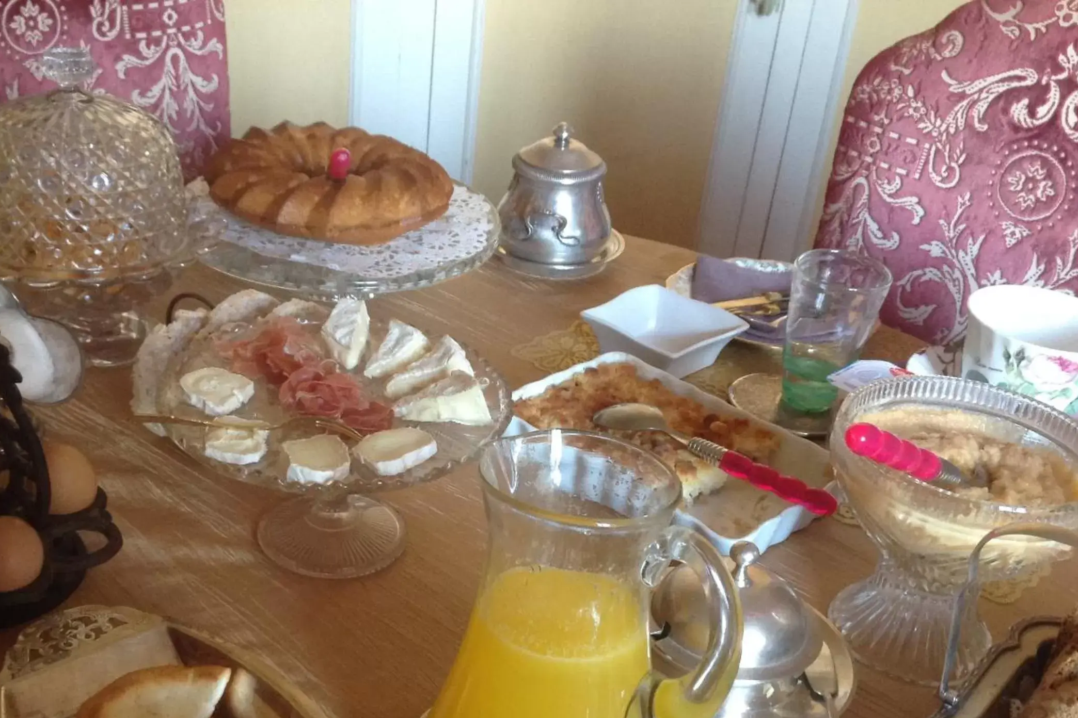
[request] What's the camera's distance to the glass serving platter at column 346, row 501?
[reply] About 117.3cm from the camera.
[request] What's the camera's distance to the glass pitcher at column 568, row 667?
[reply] About 86.5cm from the camera.
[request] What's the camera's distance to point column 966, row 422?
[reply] About 112.7cm from the camera.
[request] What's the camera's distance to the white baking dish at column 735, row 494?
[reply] About 121.9cm from the camera.
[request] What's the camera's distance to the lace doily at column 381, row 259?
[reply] About 141.1cm from the camera.
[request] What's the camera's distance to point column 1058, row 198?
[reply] About 163.8cm from the camera.
